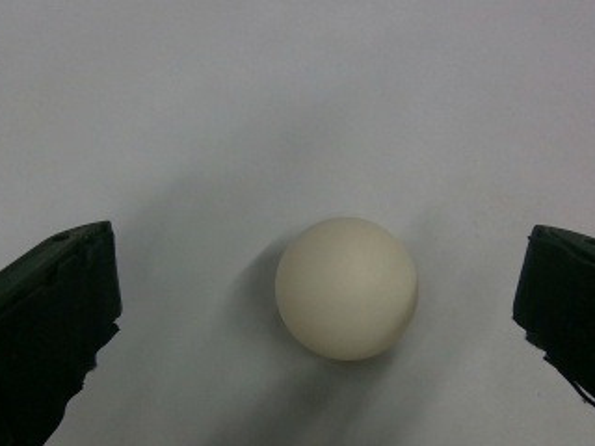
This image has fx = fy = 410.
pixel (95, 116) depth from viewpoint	15.3 centimeters.
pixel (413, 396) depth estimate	12.7 centimeters.
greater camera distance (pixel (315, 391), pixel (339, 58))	Pixel (339, 58).
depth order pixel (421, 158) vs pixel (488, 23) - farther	Pixel (488, 23).
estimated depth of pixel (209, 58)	16.6 centimeters.
